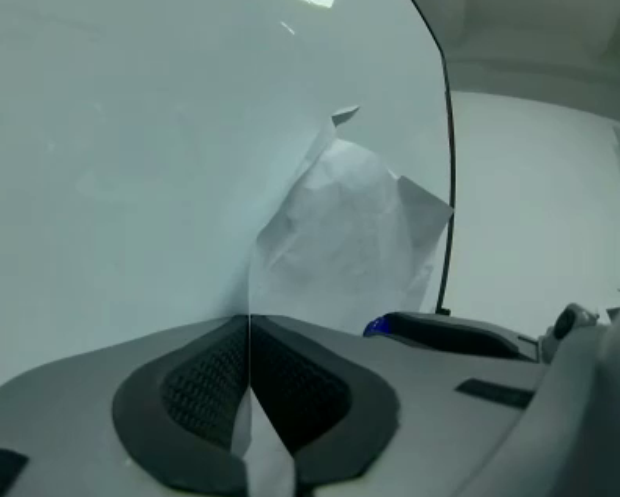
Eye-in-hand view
For this photo, is the thin paper at x=354, y=223 or point x=271, y=71 closer to the camera?

point x=271, y=71

